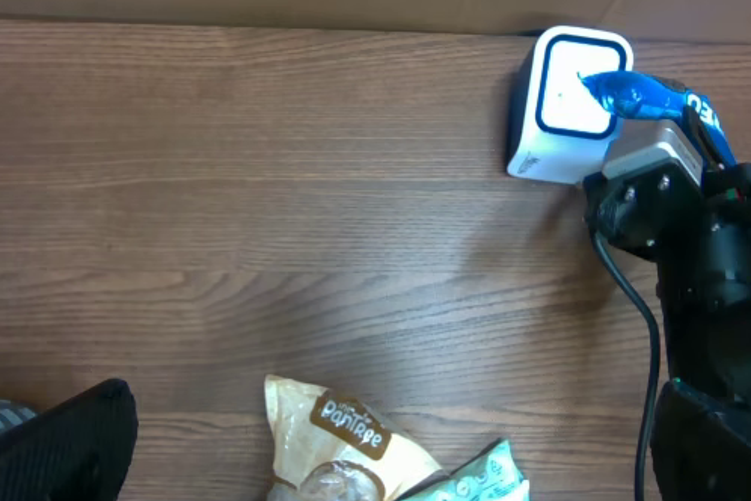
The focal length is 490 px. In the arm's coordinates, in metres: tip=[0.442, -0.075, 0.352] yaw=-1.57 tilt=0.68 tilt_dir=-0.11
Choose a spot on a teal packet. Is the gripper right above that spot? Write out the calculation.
Teal packet: pixel (486, 483)
Where the gripper would land: (348, 359)
Gap right in the picture ≈ 0.116 m
Gap up in the picture ≈ -0.098 m
Picture right, in the arm's axes = (cos(yaw), sin(yaw)) = (cos(-1.57), sin(-1.57)) = (0.001, -1.000)
Picture up, in the arm's axes = (-sin(yaw), cos(yaw)) = (1.000, 0.001)
Move = gap right × picture right + gap up × picture up = 0.116 × (0.001, -1.000) + (-0.098) × (1.000, 0.001) = (-0.098, -0.116) m
Target = tip + move = (0.442, -0.075) + (-0.098, -0.116) = (0.344, -0.191) m
Length of the move = √((-0.098)² + (-0.116)²) = 0.152 m
Lined up (within 0.02 m)? 0.152 ≥ 0.02, so no
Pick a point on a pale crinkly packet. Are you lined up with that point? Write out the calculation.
Pale crinkly packet: pixel (349, 462)
Where the gripper would land: (348, 359)
Gap right in the picture ≈ 0.001 m
Gap up in the picture ≈ -0.077 m
Picture right, in the arm's axes = (cos(yaw), sin(yaw)) = (cos(-1.57), sin(-1.57)) = (0.001, -1.000)
Picture up, in the arm's axes = (-sin(yaw), cos(yaw)) = (1.000, 0.001)
Move = gap right × picture right + gap up × picture up = 0.001 × (0.001, -1.000) + (-0.077) × (1.000, 0.001) = (-0.077, -0.001) m
Target = tip + move = (0.442, -0.075) + (-0.077, -0.001) = (0.365, -0.076) m
Length of the move = √((-0.077)² + (-0.001)²) = 0.077 m
Lined up (within 0.02 m)? 0.077 ≥ 0.02, so no
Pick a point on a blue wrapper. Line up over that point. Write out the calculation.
Blue wrapper: pixel (641, 97)
Where the gripper would land: (348, 359)
Gap right in the picture ≈ 0.190 m
Gap up in the picture ≈ 0.179 m
Picture right, in the arm's axes = (cos(yaw), sin(yaw)) = (cos(-1.57), sin(-1.57)) = (0.001, -1.000)
Picture up, in the arm's axes = (-sin(yaw), cos(yaw)) = (1.000, 0.001)
Move = gap right × picture right + gap up × picture up = 0.190 × (0.001, -1.000) + 0.179 × (1.000, 0.001) = (0.179, -0.190) m
Target = tip + move = (0.442, -0.075) + (0.179, -0.190) = (0.621, -0.265) m
Length of the move = √(0.179² + (-0.190)²) = 0.261 m
Lined up before the move (within 0.02 m)? 0.261 ≥ 0.02, so no
